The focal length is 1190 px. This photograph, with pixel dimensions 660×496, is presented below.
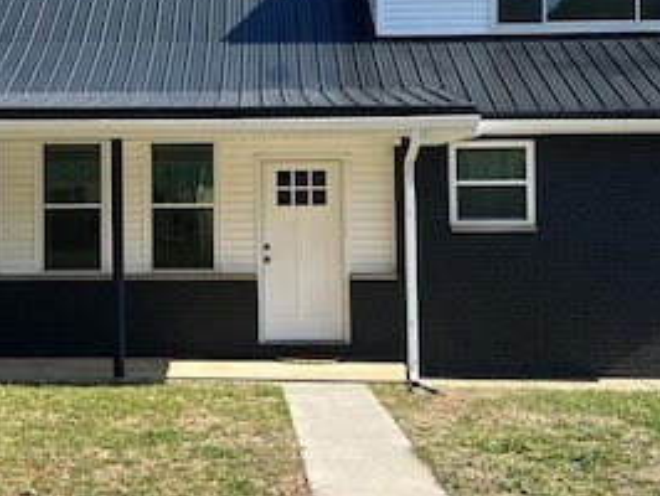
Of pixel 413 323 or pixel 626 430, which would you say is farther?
pixel 413 323

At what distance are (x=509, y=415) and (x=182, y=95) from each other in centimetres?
452

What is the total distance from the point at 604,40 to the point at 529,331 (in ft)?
13.0

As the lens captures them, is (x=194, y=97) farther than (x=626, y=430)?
Yes

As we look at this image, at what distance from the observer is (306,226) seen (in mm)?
12790

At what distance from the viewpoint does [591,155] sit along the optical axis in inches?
492

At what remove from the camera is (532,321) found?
12498 mm

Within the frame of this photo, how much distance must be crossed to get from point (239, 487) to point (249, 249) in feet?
18.5

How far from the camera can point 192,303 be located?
1252cm

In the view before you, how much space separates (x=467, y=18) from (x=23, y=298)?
6.28m

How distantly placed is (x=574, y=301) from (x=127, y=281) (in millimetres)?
4608

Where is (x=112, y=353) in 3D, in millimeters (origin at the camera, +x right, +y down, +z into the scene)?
(-2222, 1081, 12025)

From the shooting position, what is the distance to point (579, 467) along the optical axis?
7.97 m

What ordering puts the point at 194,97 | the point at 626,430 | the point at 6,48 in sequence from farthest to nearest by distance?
1. the point at 6,48
2. the point at 194,97
3. the point at 626,430

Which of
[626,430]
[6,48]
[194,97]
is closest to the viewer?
[626,430]

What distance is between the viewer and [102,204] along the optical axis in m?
12.5

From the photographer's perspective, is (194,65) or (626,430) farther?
(194,65)

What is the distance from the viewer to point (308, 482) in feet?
24.6

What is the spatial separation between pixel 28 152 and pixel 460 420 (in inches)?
219

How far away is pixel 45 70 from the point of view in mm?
12904

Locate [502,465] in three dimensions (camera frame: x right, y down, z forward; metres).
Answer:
(1.12, 1.42, 8.07)

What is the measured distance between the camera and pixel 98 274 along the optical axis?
40.7ft

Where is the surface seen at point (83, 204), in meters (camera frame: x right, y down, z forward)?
(-2.63, -0.46, 12.46)
